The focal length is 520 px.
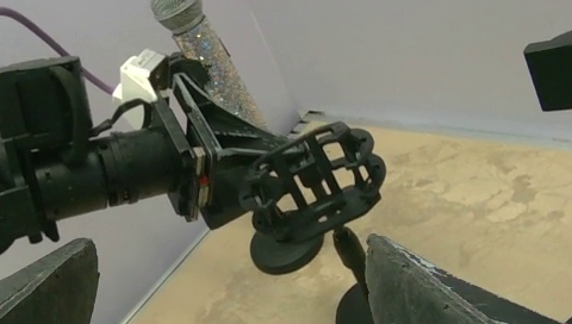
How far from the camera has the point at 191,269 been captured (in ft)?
2.556

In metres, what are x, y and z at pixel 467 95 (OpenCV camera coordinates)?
(0.251, -0.091, 0.757)

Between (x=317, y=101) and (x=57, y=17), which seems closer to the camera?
(x=57, y=17)

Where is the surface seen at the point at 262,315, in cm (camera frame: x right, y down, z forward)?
(-3.1, 19.7, 65.9)

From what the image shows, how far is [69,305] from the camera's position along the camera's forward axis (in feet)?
0.378

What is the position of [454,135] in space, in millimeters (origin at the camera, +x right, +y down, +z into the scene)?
(241, -37, 778)

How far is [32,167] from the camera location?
35.4cm

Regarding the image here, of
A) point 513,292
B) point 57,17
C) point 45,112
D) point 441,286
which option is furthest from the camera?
point 57,17

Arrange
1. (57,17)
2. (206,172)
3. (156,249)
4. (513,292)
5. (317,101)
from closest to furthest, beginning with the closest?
(206,172), (513,292), (57,17), (156,249), (317,101)

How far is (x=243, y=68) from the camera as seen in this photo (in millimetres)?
914

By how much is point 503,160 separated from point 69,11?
611mm

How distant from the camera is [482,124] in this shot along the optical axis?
764mm

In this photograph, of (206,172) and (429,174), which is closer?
(206,172)

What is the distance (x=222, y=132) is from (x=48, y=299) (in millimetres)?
310

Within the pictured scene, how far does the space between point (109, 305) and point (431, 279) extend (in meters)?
0.759

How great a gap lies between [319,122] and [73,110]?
64.3cm

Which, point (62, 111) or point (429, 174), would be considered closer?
point (62, 111)

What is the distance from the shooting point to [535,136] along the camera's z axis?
0.713 metres

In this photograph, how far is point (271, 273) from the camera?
0.706 metres

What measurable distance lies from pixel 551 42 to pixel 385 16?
45.7 cm

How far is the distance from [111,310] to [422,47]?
1.991 ft

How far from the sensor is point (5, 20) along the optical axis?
631mm

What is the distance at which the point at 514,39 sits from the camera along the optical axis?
2.151 ft
